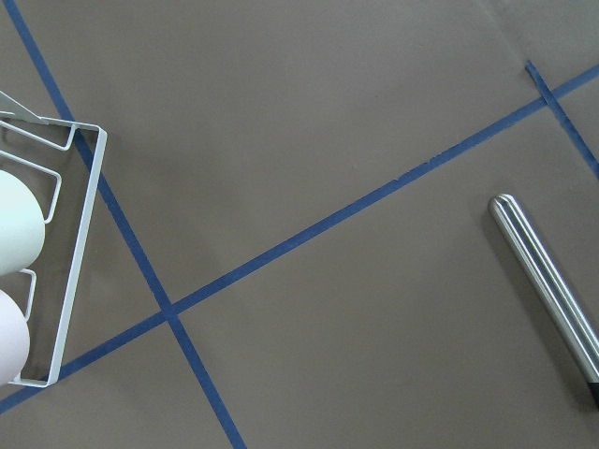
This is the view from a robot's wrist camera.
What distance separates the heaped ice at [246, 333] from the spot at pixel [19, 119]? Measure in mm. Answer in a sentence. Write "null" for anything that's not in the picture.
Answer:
null
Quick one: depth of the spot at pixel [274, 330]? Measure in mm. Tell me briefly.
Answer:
Close to 378 mm.
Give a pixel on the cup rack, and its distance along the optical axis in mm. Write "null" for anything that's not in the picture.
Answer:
[77, 253], 377 mm
